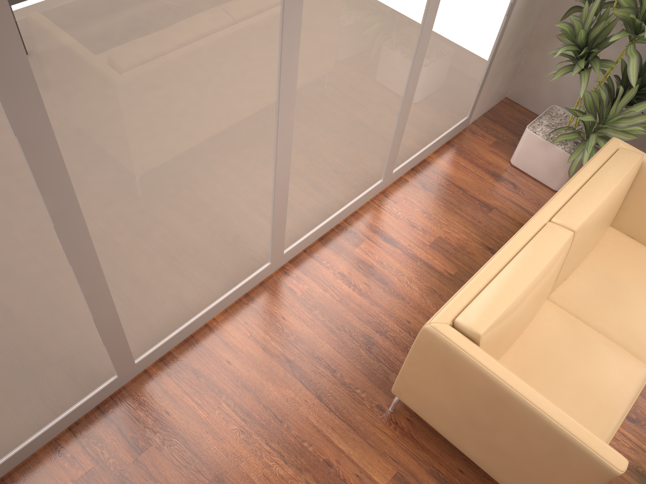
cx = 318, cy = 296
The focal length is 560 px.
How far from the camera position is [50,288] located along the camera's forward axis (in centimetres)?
197

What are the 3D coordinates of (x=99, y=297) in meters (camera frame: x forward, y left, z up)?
(2.18, 0.86, 0.00)

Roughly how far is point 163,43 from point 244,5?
33cm

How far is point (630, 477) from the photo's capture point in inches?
109

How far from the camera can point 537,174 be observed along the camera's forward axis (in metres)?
3.95

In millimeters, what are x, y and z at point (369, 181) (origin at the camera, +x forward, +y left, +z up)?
(3504, -322, 720)

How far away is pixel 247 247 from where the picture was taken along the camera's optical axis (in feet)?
9.33

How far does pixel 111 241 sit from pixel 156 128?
18.1 inches

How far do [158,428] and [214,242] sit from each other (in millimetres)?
932

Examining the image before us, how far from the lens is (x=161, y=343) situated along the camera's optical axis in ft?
9.14

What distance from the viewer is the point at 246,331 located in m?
3.02

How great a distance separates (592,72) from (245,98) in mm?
3032

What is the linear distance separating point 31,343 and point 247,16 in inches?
55.2

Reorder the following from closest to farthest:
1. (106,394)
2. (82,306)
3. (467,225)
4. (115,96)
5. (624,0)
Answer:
(115,96) → (82,306) → (106,394) → (624,0) → (467,225)

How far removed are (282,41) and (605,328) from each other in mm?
2037

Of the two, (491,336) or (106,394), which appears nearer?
(491,336)

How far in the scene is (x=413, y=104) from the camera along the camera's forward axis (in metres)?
3.28

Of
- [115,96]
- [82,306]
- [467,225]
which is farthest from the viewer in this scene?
[467,225]

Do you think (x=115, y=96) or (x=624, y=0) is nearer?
(x=115, y=96)

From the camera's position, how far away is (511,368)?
8.45 feet

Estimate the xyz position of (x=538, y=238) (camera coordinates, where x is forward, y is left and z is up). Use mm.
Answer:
(2499, -985, 258)

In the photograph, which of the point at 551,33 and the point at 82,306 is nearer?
the point at 82,306

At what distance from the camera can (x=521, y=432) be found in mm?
2158
